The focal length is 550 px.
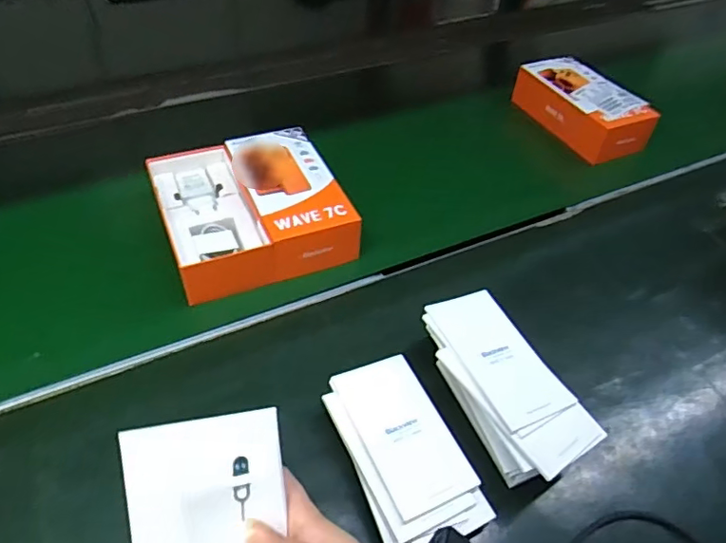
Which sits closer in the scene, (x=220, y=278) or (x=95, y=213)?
(x=220, y=278)

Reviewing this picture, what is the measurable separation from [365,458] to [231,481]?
0.139 m

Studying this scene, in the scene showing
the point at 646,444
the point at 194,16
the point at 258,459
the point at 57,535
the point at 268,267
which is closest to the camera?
the point at 258,459

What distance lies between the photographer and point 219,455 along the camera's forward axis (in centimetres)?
28.5

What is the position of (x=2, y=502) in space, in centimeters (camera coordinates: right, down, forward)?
(-25.6, 16.5, 39.2)

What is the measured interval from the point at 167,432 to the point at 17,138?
62.2 cm

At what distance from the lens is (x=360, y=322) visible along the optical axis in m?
0.514

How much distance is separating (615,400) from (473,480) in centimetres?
16.4

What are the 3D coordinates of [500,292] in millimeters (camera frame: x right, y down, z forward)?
(139, 22, 560)

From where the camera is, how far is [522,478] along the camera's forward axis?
421mm

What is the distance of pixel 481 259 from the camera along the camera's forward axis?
1.907 ft

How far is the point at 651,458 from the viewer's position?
45.7 centimetres

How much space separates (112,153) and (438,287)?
0.518 meters

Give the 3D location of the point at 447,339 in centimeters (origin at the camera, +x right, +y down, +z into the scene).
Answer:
(6.7, 5.4, 43.8)

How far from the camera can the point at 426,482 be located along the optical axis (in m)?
0.392

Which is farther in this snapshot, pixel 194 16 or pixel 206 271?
pixel 194 16

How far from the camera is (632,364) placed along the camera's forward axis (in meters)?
0.505

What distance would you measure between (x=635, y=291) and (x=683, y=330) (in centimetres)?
5.7

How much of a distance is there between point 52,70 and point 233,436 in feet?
4.063

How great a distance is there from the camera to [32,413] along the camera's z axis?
1.437ft

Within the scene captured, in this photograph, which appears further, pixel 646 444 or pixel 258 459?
pixel 646 444

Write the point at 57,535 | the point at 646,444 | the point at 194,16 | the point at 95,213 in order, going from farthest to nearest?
the point at 194,16
the point at 95,213
the point at 646,444
the point at 57,535

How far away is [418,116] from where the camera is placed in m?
0.805
